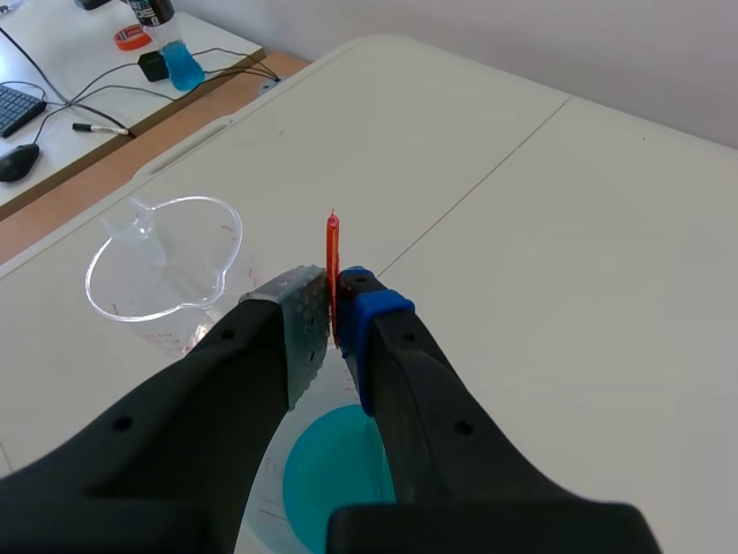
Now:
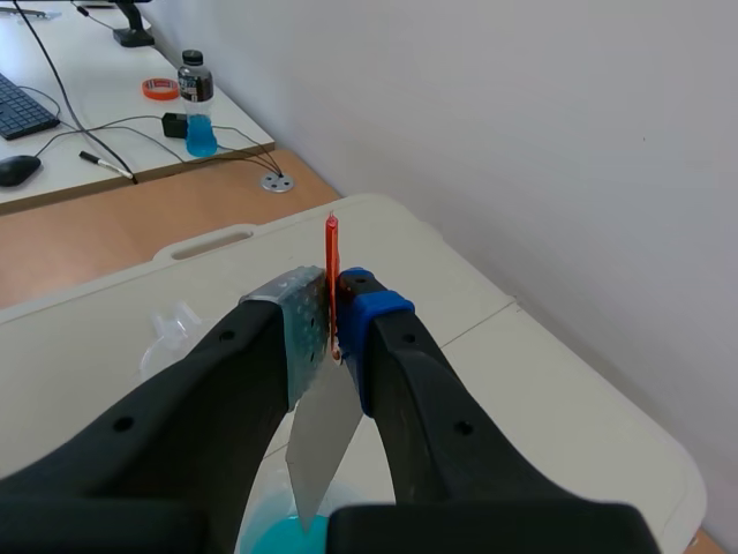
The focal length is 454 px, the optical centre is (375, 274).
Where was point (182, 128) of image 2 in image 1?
[162, 65]
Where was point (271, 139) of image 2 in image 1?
[258, 46]
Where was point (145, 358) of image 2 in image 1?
[90, 271]
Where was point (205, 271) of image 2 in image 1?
[184, 177]
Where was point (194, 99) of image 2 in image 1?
[155, 23]
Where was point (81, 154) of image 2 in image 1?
[73, 126]
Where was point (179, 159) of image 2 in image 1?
[169, 99]
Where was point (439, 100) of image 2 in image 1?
out of view
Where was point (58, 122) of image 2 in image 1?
[45, 104]
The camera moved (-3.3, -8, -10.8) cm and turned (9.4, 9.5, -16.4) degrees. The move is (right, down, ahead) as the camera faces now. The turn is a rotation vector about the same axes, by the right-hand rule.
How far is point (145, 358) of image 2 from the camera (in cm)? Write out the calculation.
Match in image 1: (90, 271)
Lens distortion: small
With the camera's turn undone = (90, 271) rotated by (-9.4, -9.5, 16.4) degrees = (-23, 247)
Disparity in x = -23 - 145 = -168 px
Pixels from centre = -23 - 375 = -398 px
Depth = (focal length * move right - pixels from centre * move ahead) / disparity = (454 * (-3.3) - (-398) * (-10.8)) / (-168) = (-1498.2 - 4298.4) / (-168) = -5796.6 / (-168) = 34.5 cm
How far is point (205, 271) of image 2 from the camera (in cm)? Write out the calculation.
Match in image 1: (184, 177)
Lens distortion: small
With the camera's turn undone = (184, 177) rotated by (-9.4, -9.5, 16.4) degrees = (125, 184)
Disparity in y = 184 - 271 = -87 px
Pixels from centre = 184 - 274 = -90 px
Depth = (focal length * move down - pixels from centre * move ahead) / disparity = (454 * (-8) - (-90) * (-10.8)) / (-87) = (-3632 - 972) / (-87) = -4604 / (-87) = 52.9 cm
